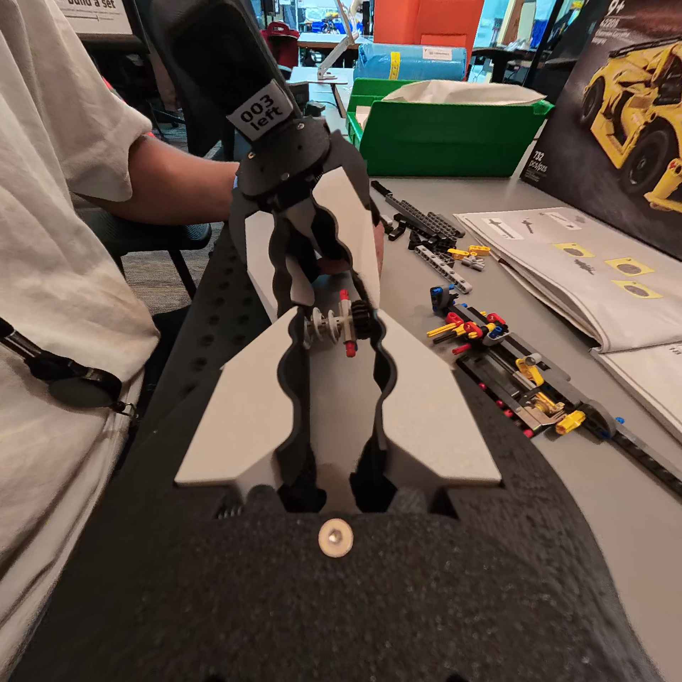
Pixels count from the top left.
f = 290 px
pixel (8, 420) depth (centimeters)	14
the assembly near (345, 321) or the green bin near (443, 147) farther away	green bin
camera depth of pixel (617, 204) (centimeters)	39
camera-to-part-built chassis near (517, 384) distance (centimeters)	22
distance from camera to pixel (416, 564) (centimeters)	5
